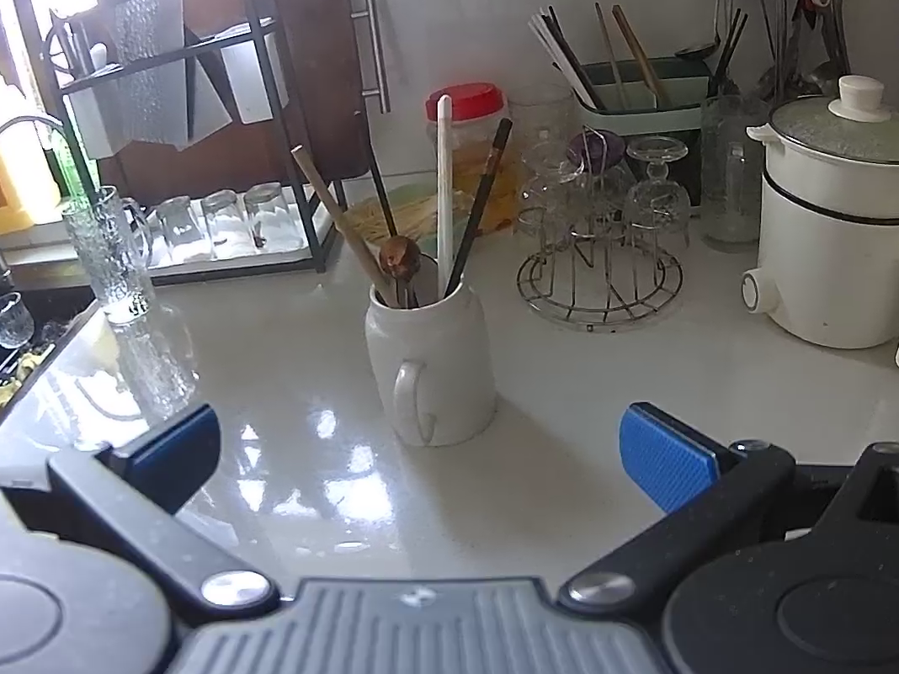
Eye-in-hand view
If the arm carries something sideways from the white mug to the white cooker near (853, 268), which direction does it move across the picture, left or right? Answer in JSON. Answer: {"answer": "right"}
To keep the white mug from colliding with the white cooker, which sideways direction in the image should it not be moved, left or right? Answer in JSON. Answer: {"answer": "right"}
